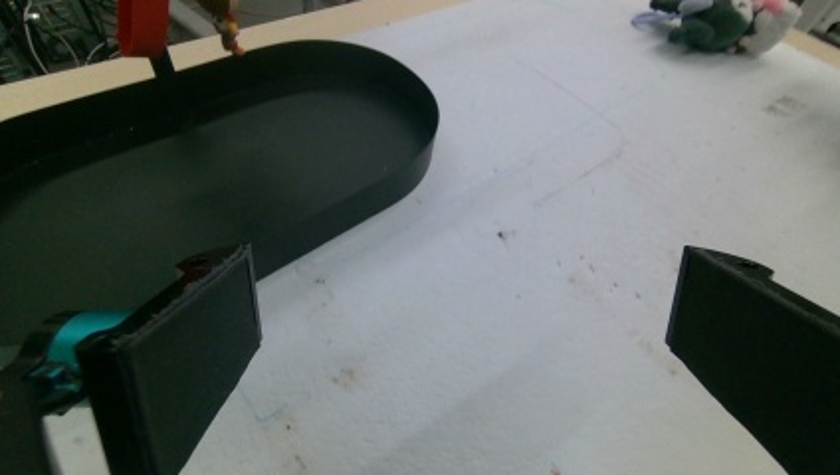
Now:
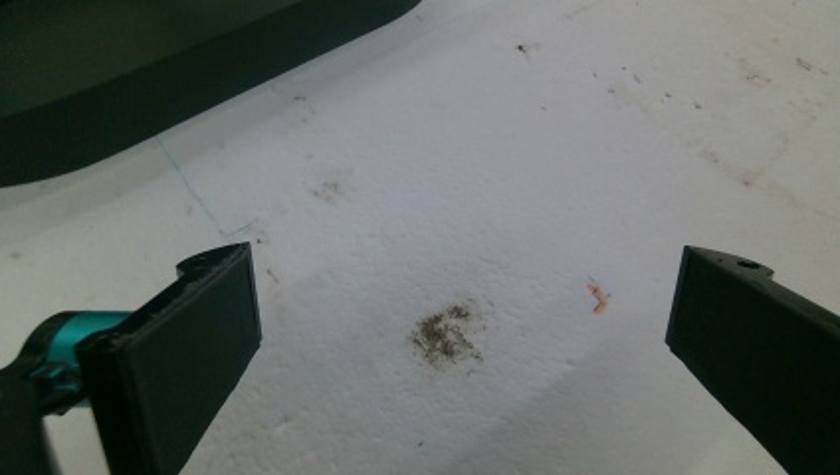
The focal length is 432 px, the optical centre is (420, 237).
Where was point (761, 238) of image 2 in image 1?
[683, 424]
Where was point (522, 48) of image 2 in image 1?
[501, 235]
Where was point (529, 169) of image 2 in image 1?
[507, 357]
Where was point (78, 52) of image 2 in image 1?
[127, 227]
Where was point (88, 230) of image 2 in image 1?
hidden
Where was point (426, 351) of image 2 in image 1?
out of view
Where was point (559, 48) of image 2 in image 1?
[531, 236]
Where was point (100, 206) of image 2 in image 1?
hidden
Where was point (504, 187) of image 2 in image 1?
[487, 374]
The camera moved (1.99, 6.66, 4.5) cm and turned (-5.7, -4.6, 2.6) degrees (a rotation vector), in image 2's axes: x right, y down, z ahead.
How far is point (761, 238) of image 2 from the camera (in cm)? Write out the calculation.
Same point in image 1: (683, 424)
Lens distortion: small
With the camera's turn undone = (683, 424) rotated by (5.7, 4.6, -2.6) degrees = (730, 371)
Parallax in y = 371 - 238 = 133 px
Pixels from centre = 371 - 237 = 134 px
Depth = (focal length * move down - pixels from centre * move ahead) / parallax = (432 * 6.66 - 134 * 4.5) / 133 = (2877.12 - 603) / 133 = 2274.12 / 133 = 17.1 cm
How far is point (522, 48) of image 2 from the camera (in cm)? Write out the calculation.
Same point in image 1: (501, 235)
Lens distortion: small
With the camera's turn undone = (501, 235) rotated by (5.7, 4.6, -2.6) degrees = (537, 187)
Parallax in y = 187 - 48 = 139 px
Pixels from centre = 187 - 237 = -50 px
Depth = (focal length * move down - pixels from centre * move ahead) / parallax = (432 * 6.66 - (-50) * 4.5) / 139 = (2877.12 - (-225)) / 139 = 3102.12 / 139 = 22.3 cm
